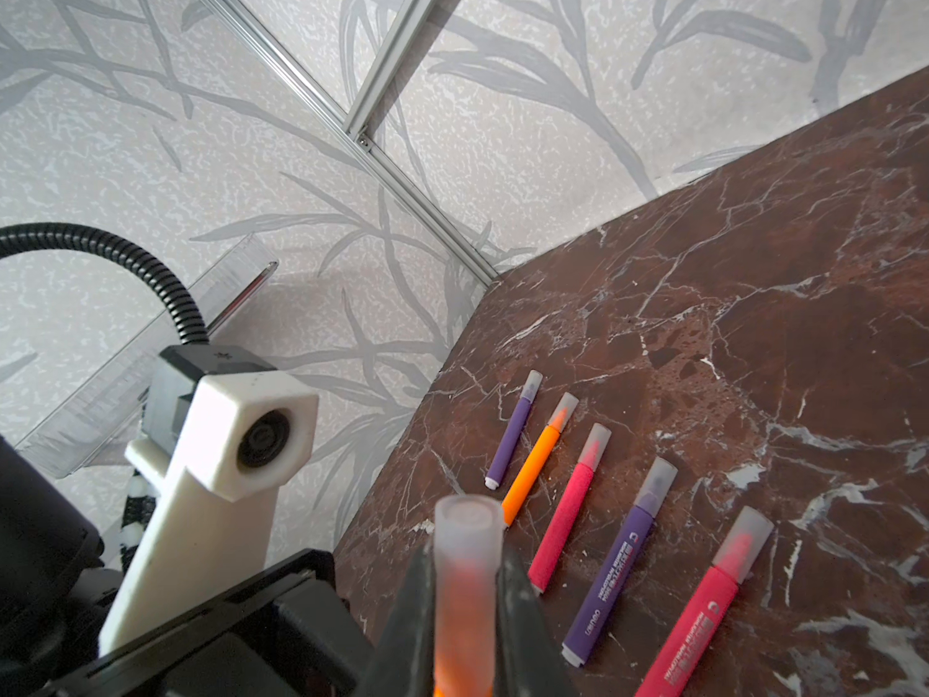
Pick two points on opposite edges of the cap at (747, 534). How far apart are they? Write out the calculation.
Actual size ≈ 3.6 cm
Edge pixels: (726, 573), (760, 513)
Size in the image = √((760 - 726)² + (573 - 513)²) = 69 px
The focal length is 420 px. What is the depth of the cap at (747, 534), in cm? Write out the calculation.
Distance = focal length × actual size / size in the image = 420 × 3.6 / 69 = 21.9 cm
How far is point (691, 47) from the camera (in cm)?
46.2
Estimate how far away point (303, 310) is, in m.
0.733
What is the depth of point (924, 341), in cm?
23.1
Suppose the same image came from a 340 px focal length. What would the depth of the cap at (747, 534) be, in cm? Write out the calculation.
Distance = focal length × actual size / size in the image = 340 × 3.6 / 69 = 17.7 cm
